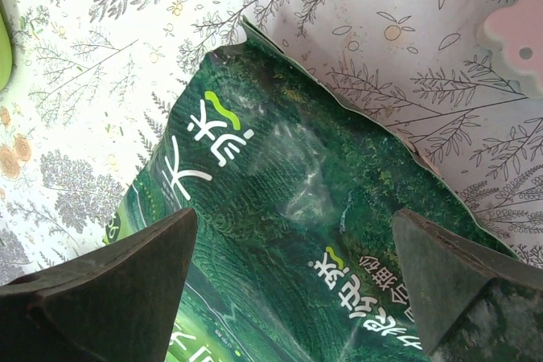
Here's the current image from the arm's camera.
How far is the glossy green litter bag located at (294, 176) from where the fingertips are in m? Number only.
0.036
